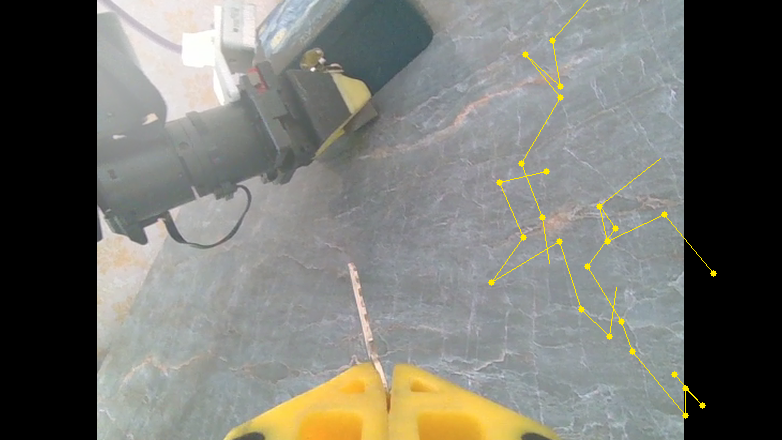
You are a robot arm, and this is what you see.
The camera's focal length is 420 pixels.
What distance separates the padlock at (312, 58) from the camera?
33.0 cm
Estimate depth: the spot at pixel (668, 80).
21.0 cm
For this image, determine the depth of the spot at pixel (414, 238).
28.0 cm
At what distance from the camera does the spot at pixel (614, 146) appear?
21.5 cm
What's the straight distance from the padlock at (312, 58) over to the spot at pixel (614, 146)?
22.9 cm
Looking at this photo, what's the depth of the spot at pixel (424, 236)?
27.6 cm
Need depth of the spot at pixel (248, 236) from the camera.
43.3 cm
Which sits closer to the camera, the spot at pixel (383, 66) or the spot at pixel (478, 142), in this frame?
the spot at pixel (478, 142)
